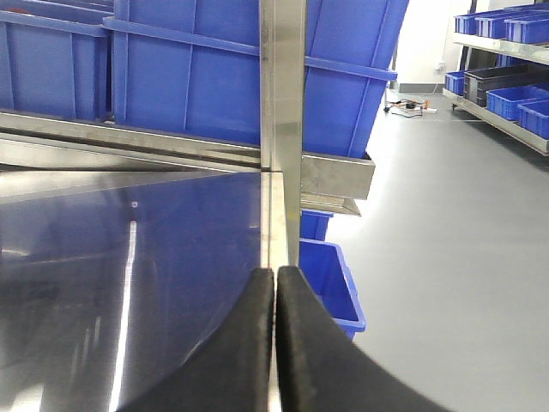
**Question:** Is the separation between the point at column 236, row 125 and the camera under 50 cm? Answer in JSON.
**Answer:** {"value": false}

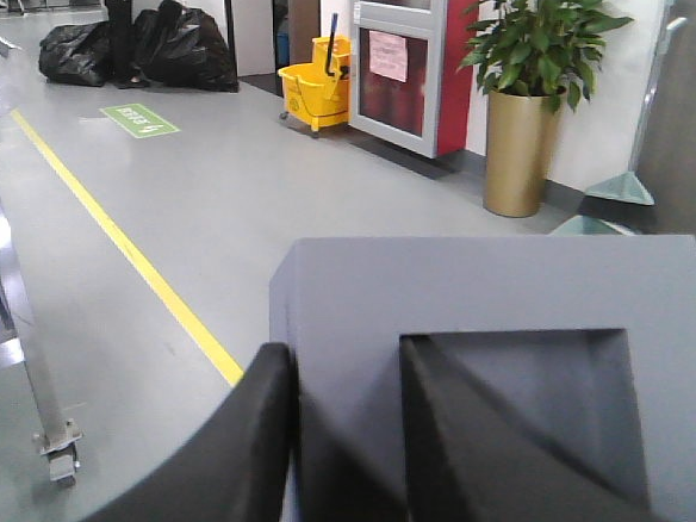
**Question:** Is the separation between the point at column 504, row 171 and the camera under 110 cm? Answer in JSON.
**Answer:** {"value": false}

